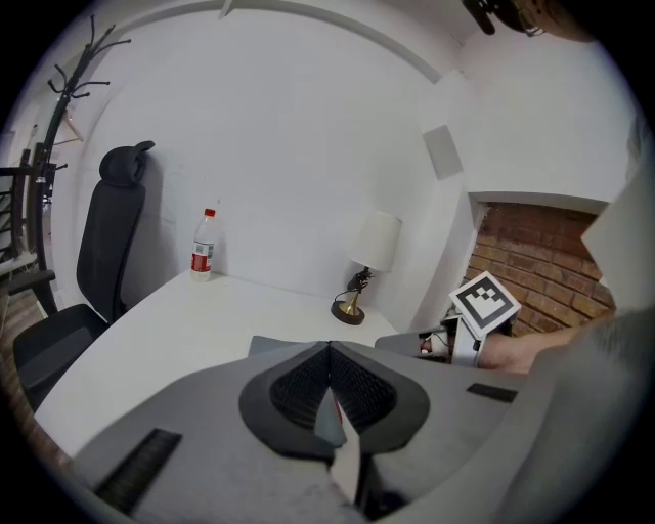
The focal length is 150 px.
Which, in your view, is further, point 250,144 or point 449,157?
point 449,157

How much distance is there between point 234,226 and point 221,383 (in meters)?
0.565

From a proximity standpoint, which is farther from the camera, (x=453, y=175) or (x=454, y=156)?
(x=453, y=175)

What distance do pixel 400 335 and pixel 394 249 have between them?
34.0 cm

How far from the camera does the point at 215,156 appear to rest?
41.1 cm

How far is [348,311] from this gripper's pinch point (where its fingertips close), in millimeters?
454

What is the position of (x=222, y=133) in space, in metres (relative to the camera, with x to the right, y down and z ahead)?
(-0.385, -0.465, 0.393)

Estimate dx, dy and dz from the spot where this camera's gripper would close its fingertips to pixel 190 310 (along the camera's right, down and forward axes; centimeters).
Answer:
(-34.7, 6.6, 18.5)

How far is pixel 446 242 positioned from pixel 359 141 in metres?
0.543

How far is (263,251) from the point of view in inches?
21.42

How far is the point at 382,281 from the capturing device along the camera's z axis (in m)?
0.704

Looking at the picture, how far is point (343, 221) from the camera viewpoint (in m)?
0.586

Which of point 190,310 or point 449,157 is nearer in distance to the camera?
point 190,310

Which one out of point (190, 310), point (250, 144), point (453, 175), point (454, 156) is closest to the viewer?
point (190, 310)

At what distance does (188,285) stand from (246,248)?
9.09 inches

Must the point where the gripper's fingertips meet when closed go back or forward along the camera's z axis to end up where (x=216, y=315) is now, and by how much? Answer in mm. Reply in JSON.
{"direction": "forward", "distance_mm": 214}

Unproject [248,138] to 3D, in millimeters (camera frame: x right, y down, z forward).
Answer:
(-288, -439, 424)

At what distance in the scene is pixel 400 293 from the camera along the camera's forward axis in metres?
0.716

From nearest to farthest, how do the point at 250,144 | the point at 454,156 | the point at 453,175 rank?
the point at 250,144, the point at 454,156, the point at 453,175

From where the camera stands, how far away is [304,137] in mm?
470

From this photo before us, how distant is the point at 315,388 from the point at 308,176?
585 millimetres

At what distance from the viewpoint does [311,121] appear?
45.6 cm

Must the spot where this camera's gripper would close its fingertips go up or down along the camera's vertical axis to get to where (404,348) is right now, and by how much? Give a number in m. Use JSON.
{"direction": "down", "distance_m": 0.058}

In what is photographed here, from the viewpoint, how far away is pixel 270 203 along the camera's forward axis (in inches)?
20.00

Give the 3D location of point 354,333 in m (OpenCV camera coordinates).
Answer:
(0.082, 0.231, 0.472)

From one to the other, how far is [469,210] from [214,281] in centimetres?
108.3

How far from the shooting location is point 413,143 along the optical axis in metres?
0.566
